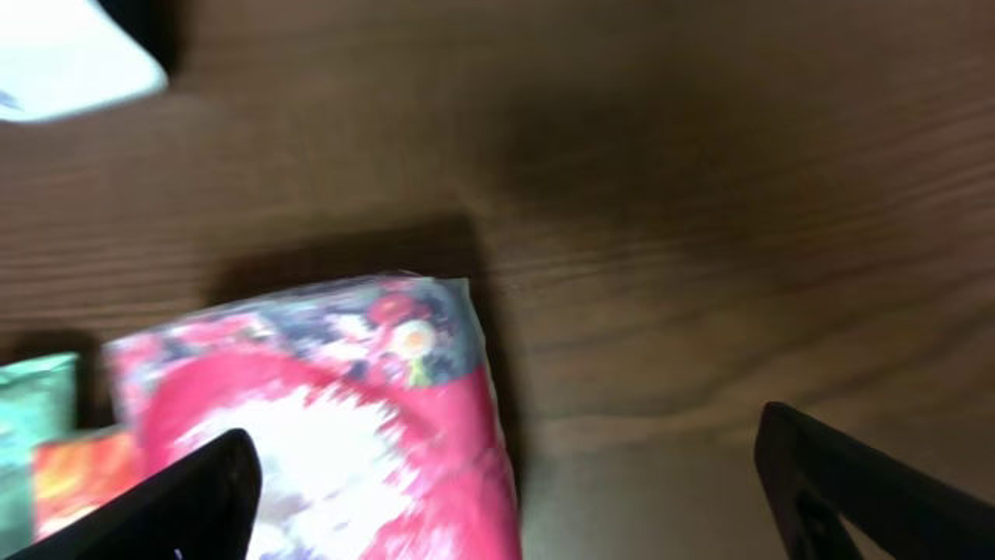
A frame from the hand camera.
1. camera to the teal packet distance pls
215 millimeters
2. left or right to line up w/ the teal packet?
left
